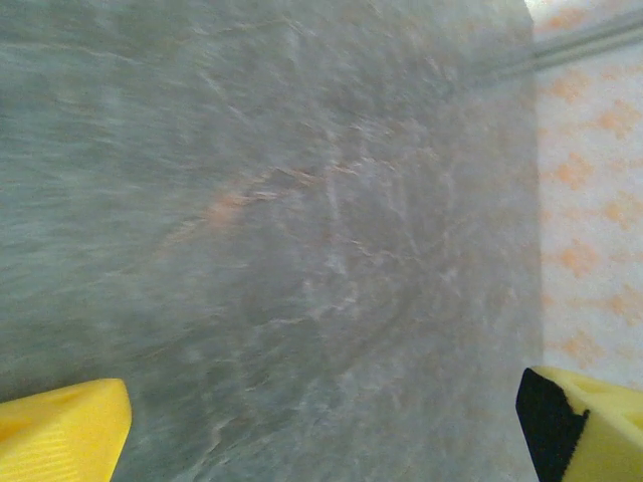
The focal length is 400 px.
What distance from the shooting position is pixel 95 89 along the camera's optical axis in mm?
102

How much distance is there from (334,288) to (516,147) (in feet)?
1.294

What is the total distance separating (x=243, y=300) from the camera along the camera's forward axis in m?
0.139

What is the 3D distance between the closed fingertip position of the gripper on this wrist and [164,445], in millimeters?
55

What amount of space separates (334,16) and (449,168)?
152mm

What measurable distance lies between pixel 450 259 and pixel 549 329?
1.521ft

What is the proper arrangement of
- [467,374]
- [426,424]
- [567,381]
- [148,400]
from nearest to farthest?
[567,381]
[148,400]
[426,424]
[467,374]

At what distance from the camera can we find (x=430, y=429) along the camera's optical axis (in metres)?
0.254

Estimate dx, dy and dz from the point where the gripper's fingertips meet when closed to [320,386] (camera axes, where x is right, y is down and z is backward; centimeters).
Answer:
(0.1, 2.7, -7.6)

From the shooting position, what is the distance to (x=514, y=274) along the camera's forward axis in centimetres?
43.9

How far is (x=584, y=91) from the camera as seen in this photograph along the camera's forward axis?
2.050ft

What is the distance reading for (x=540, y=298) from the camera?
54.5cm

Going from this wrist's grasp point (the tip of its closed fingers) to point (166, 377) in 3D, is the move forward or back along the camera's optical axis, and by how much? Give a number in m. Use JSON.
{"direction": "forward", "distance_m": 0.021}

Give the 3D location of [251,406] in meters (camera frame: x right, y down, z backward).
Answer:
(-0.023, 0.058, -0.140)

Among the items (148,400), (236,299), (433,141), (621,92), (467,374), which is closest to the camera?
(148,400)

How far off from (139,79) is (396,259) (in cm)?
15.9

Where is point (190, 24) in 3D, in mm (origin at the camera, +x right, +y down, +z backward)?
(-40, -69, -125)

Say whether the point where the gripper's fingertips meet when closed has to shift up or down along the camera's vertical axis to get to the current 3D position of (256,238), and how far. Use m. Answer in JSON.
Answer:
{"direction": "up", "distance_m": 0.036}

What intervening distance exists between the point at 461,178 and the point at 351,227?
0.164 metres

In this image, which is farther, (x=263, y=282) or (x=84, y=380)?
(x=263, y=282)

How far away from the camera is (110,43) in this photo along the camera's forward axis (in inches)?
4.15

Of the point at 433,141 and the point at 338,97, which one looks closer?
the point at 338,97

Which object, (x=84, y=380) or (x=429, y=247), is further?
(x=429, y=247)

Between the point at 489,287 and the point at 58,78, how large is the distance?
35.8 centimetres

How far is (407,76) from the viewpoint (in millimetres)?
245

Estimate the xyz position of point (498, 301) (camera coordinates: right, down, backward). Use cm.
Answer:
(17.9, 5.9, -38.6)

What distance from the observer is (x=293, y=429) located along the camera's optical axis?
0.511ft
